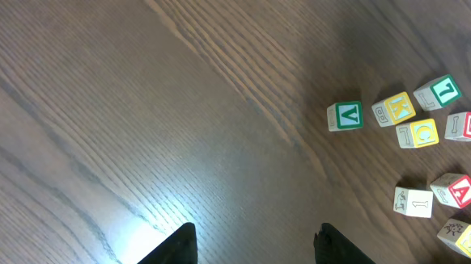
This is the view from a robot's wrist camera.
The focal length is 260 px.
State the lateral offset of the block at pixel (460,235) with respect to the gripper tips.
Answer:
Something like 23.7 centimeters right.
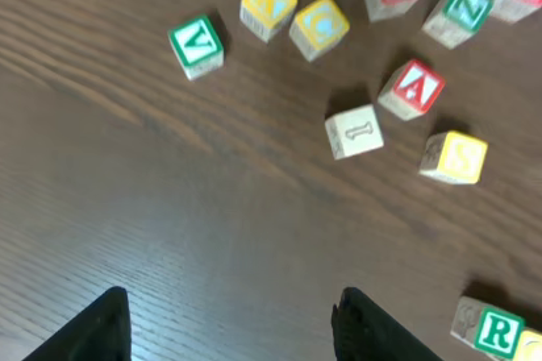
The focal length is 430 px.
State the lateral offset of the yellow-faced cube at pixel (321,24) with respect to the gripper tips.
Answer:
Something like 6.6 centimeters right.
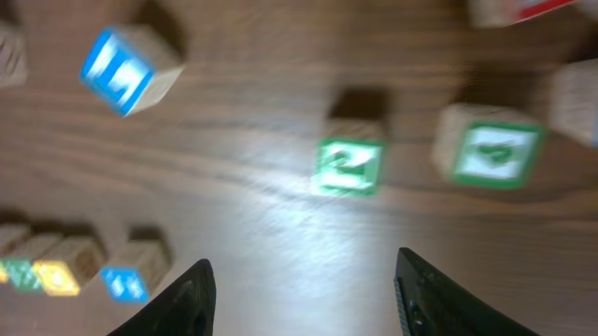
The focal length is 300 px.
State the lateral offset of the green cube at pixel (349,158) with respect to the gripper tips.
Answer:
Something like 2.5 centimeters right.
